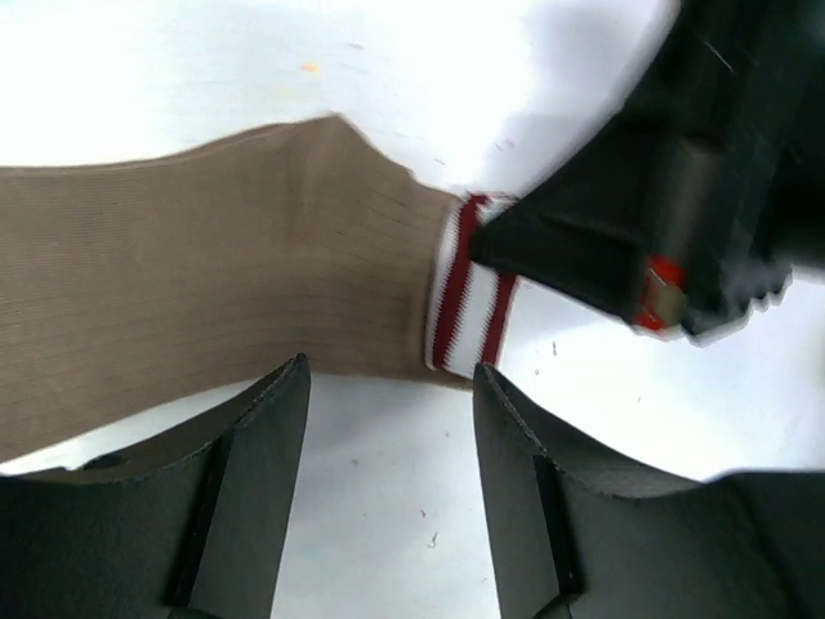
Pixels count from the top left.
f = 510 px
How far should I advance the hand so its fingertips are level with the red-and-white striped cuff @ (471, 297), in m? 0.057 m
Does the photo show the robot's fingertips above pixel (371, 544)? Yes
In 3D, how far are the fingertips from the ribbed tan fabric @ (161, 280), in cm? 8.5 cm
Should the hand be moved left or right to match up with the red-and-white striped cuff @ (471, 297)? Right
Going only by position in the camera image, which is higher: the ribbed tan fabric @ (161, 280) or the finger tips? The ribbed tan fabric @ (161, 280)
